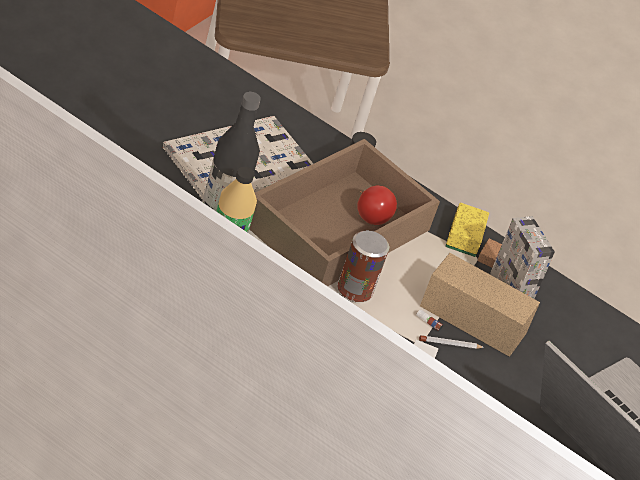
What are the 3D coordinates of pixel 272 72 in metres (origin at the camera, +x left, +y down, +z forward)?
(0.133, -0.469, 5.433)

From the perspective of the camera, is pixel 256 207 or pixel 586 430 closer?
pixel 586 430

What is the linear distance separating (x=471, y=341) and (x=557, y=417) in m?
0.221

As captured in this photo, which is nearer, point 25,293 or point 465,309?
point 25,293

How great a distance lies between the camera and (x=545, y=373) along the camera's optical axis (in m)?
3.261

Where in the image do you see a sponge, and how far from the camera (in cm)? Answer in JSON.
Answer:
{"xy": [467, 229], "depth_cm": 360.2}

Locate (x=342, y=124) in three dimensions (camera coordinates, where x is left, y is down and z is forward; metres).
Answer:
(-0.062, -0.318, 5.338)

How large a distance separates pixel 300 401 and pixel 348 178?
0.821 m

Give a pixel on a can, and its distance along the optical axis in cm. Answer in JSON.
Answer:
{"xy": [363, 266], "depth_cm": 338.6}

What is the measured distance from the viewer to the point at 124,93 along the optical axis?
3723 millimetres

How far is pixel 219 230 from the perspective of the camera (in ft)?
9.447

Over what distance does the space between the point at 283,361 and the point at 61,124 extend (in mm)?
497

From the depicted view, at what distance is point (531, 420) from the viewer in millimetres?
3342

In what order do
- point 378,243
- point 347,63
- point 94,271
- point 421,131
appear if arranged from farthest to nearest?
1. point 421,131
2. point 347,63
3. point 378,243
4. point 94,271

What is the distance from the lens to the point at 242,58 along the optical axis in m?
5.447

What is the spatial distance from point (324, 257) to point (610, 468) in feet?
2.011

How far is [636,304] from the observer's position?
5.080 metres

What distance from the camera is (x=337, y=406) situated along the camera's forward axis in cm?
291.3

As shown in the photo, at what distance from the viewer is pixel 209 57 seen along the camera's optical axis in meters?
3.865
